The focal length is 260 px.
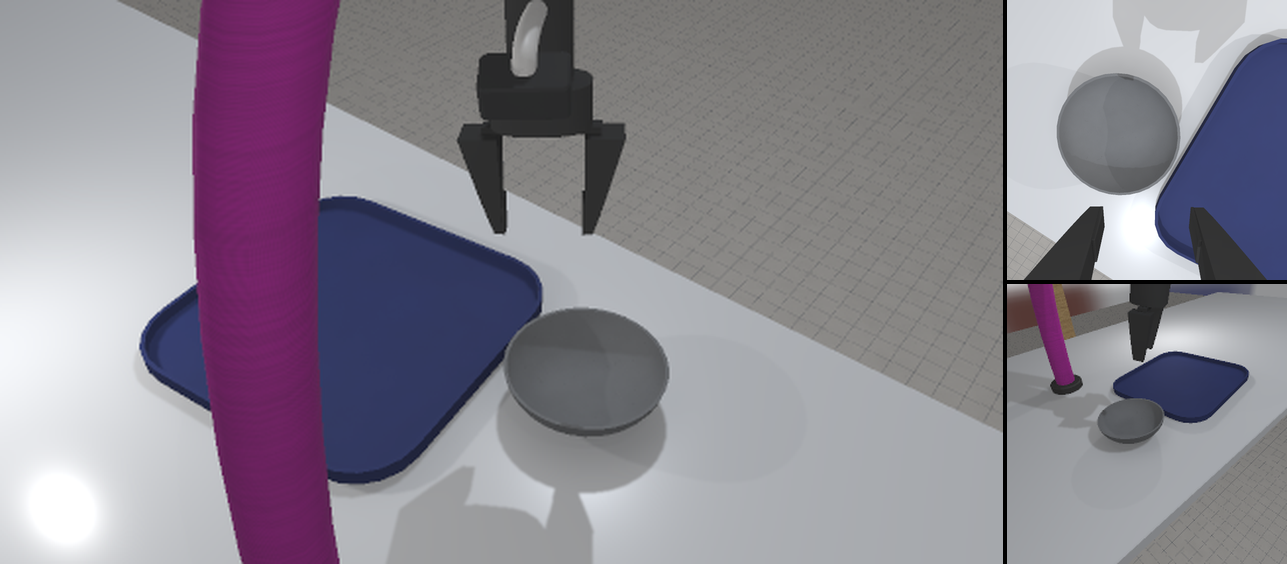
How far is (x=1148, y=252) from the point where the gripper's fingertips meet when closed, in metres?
0.214

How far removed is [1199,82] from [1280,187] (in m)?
0.169

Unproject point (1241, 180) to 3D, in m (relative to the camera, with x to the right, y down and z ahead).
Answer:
(0.121, 0.051, 0.329)

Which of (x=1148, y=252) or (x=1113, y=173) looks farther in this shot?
(x=1148, y=252)

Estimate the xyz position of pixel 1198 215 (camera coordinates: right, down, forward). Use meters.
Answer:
(0.032, 0.048, 0.163)

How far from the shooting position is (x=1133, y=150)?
0.327m

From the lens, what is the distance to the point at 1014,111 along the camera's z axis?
32.8 cm

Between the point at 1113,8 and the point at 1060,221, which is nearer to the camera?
the point at 1113,8

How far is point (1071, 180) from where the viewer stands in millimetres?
345

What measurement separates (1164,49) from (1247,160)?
171 millimetres

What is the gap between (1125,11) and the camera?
11.60 inches

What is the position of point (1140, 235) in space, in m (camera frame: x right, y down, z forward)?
(-0.009, 0.132, 0.358)

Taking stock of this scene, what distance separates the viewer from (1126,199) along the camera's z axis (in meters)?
0.347

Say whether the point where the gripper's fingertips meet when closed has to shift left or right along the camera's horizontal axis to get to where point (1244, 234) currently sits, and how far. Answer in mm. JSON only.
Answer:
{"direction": "right", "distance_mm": 131}

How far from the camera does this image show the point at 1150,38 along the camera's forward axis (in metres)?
0.300

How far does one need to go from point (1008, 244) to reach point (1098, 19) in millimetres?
1327

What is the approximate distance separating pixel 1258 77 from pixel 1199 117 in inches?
3.20

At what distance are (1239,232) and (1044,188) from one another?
0.269m

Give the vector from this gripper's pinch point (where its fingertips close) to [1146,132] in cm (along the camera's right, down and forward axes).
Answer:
(-0.1, -6.2, 14.4)

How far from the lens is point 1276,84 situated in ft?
0.986

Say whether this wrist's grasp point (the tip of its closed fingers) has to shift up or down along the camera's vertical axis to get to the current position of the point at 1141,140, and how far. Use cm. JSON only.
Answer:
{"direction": "up", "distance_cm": 5.2}

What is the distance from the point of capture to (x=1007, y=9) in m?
0.301

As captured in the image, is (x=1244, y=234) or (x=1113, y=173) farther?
(x=1244, y=234)

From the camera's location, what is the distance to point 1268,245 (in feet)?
1.140

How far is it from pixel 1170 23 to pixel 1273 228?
291 millimetres
